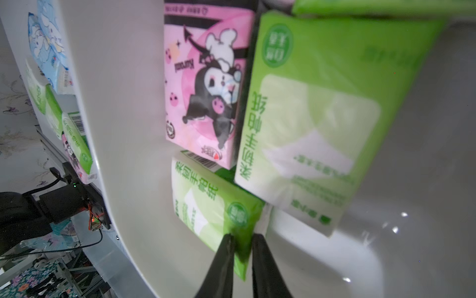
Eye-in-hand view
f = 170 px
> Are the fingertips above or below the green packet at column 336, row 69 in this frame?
Below.
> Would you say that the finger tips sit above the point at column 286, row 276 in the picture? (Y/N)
Y.
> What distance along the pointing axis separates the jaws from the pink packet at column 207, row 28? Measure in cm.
2.1 cm.
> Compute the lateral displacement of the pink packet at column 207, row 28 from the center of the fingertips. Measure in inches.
Left: 0.5 in.
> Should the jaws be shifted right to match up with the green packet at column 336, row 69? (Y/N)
Y.
